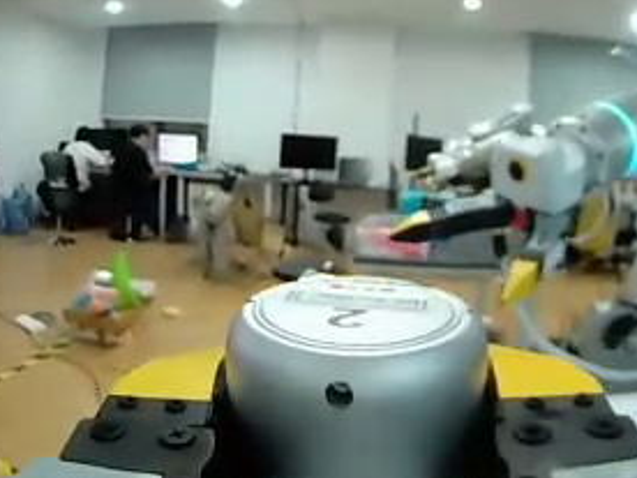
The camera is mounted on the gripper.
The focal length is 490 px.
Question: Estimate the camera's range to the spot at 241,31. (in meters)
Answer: Approx. 4.702 meters

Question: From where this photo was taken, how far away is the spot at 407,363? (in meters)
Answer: Approx. 0.074 meters

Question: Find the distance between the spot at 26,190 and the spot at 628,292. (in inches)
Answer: Approx. 209.0 inches

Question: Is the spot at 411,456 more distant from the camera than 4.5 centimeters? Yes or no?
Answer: Yes

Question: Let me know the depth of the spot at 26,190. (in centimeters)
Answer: Approx. 456.7 centimeters

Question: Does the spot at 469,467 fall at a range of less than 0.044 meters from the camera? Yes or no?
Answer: No

